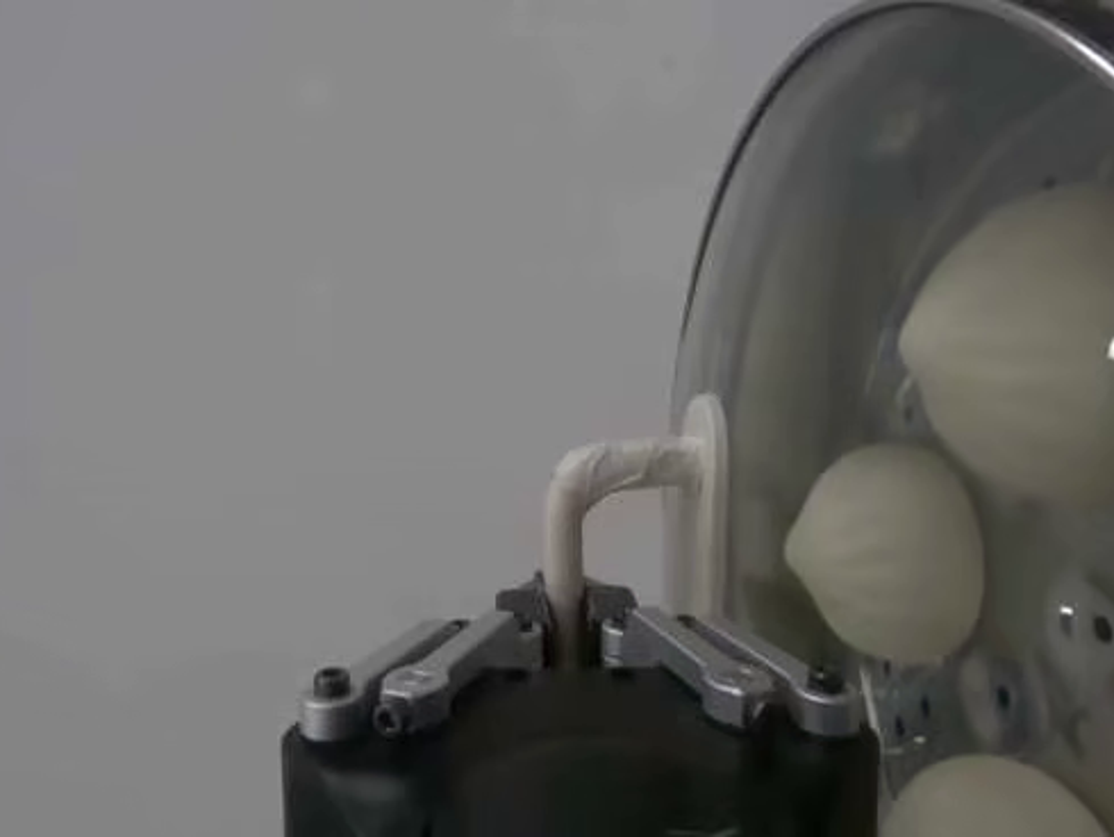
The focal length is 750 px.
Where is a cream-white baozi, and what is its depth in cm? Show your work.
Position in the image: (885, 544)
Opposite edges: (819, 606), (970, 505)
Apparent size = sqrt((970 - 819)^2 + (606 - 505)^2) = 182 px
Actual size: about 6.1 cm
Depth = focal length * actual size / apparent size = 750 * 6.1 / 182 = 25.1 cm
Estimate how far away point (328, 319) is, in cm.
50.5
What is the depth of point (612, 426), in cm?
52.1
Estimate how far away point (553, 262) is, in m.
0.516
